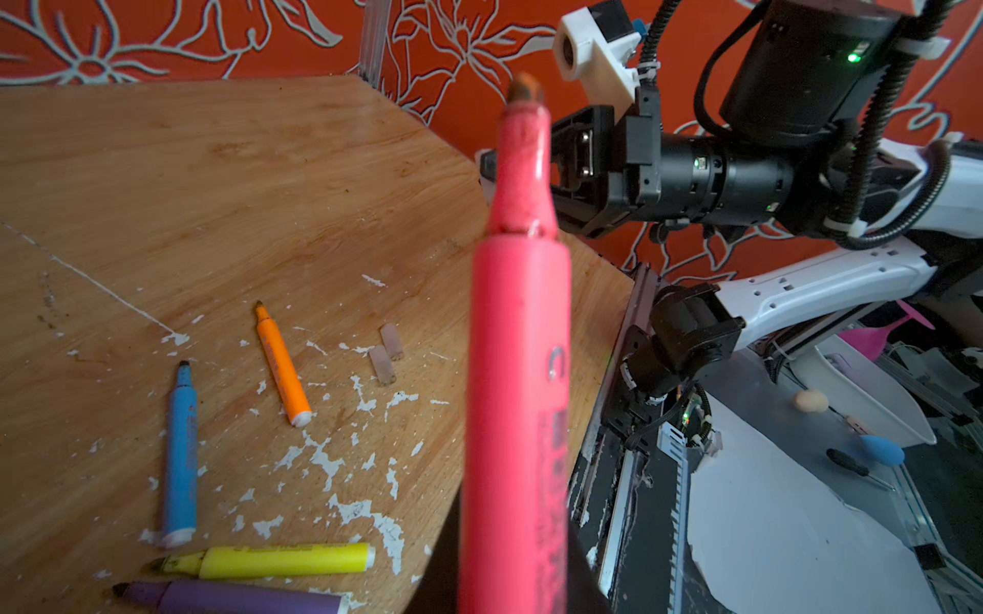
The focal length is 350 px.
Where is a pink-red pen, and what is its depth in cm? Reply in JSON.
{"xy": [513, 267], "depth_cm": 4.8}
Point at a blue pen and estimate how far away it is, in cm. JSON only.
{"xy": [182, 425], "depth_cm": 23.9}
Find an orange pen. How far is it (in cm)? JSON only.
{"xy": [281, 365], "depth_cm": 29.2}
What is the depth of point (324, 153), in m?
0.52
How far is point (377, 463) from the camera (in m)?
0.29
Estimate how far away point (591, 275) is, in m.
0.60
